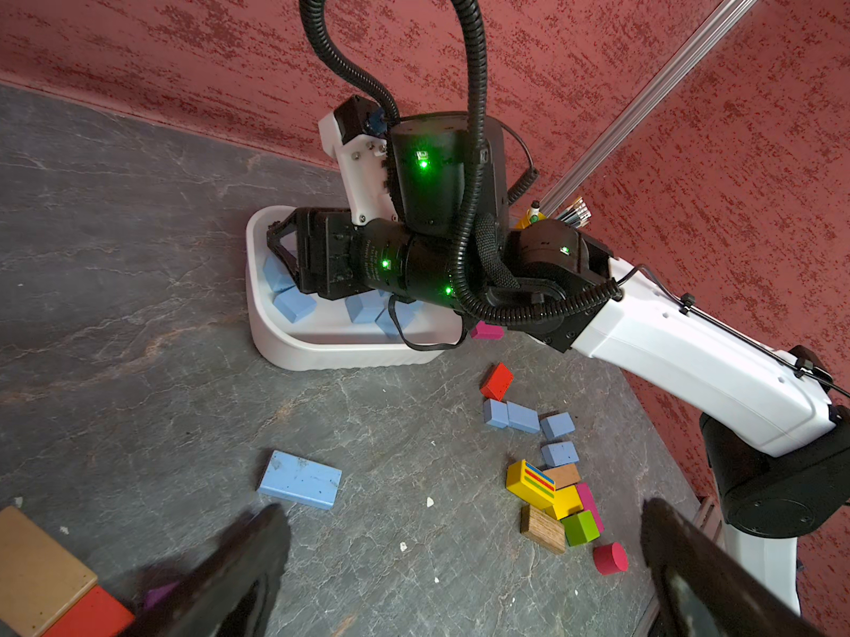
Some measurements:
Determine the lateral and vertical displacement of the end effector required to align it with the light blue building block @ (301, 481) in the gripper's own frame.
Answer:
left: 13.6 cm, down: 16.2 cm
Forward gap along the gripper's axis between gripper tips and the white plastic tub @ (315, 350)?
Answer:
20.3 cm
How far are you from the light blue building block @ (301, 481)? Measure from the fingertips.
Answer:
25.7 cm
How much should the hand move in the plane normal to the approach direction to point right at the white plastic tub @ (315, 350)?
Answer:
left: 13.0 cm, down: 7.8 cm
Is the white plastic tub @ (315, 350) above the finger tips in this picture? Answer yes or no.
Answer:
yes
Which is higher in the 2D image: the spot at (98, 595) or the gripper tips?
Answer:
the gripper tips
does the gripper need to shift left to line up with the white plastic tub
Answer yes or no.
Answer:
yes
